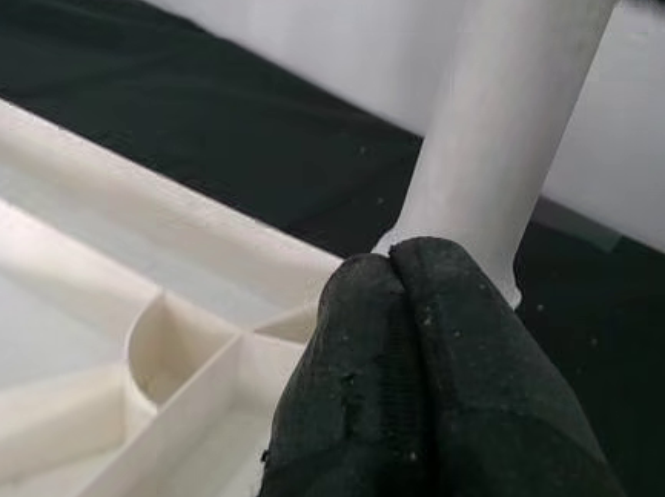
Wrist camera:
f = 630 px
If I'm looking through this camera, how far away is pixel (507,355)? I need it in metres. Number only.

0.065

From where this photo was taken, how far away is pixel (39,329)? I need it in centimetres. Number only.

20.4

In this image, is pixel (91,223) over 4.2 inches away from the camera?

Yes

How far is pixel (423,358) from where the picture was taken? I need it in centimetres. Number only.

6.9

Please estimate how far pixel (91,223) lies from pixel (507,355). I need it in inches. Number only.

9.2

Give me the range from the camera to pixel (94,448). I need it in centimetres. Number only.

17.5

